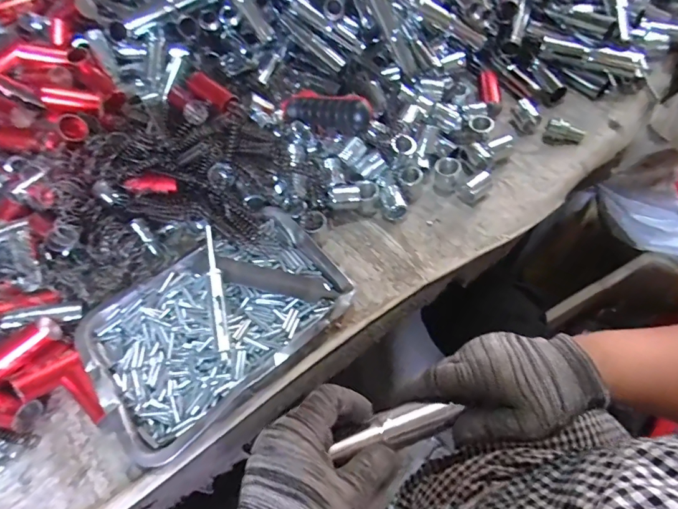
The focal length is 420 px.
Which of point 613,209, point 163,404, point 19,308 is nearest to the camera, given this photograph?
point 163,404

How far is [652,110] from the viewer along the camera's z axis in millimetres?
576

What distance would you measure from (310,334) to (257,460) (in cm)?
16.2

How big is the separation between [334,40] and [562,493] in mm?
607

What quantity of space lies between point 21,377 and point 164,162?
260 mm

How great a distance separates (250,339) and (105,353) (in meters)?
0.149

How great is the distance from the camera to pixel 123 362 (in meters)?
0.419

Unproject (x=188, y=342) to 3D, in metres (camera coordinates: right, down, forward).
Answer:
(-0.154, 0.090, 0.428)

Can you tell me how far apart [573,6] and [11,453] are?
0.876 meters

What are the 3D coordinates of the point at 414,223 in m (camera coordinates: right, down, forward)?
(0.092, -0.037, 0.510)

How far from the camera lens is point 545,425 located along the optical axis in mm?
290

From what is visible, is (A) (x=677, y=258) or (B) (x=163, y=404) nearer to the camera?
(B) (x=163, y=404)

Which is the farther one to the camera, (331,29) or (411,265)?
(331,29)

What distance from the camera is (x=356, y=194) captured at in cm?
50.1

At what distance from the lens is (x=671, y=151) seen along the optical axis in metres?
0.587

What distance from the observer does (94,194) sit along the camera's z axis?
503 mm

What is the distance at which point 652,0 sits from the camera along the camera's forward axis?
66.2 centimetres

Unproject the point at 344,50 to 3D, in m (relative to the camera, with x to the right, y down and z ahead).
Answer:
(0.008, -0.302, 0.622)

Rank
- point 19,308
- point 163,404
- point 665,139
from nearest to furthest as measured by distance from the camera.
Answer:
point 163,404 < point 19,308 < point 665,139

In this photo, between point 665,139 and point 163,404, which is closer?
point 163,404

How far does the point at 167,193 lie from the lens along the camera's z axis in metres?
0.501

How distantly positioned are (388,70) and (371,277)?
0.305 m

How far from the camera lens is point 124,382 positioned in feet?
1.362
